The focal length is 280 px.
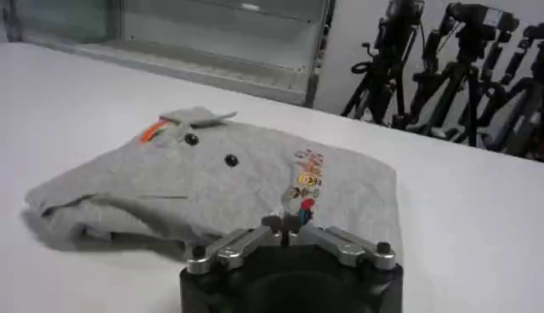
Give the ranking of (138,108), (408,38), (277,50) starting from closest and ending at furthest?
(138,108), (408,38), (277,50)

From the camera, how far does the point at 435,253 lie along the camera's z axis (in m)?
0.245

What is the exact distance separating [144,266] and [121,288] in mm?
19

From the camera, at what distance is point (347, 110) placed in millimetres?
1234

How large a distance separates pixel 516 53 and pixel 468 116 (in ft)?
1.013

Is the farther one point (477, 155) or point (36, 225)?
point (477, 155)

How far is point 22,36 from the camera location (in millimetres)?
904

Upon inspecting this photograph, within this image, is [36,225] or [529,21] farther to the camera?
[529,21]

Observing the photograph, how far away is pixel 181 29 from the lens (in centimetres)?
126.7

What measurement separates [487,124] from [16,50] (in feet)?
5.055

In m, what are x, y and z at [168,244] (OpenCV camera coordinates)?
(-0.081, 0.062, 0.212)

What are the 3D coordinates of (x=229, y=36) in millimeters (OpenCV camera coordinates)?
(-202, -559, 1248)

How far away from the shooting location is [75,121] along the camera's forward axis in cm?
36.1

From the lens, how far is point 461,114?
1.122 metres

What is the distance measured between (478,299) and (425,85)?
0.920 m

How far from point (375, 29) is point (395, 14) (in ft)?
1.479

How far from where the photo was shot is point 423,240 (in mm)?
259

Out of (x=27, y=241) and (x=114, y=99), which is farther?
(x=114, y=99)

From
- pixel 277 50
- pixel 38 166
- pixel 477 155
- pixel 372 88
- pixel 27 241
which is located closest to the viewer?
pixel 27 241

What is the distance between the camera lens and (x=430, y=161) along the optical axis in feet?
1.425

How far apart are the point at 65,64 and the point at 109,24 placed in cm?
83.4

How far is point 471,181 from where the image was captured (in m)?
0.394

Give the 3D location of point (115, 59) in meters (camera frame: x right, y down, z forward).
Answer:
(-0.570, -0.365, 0.992)
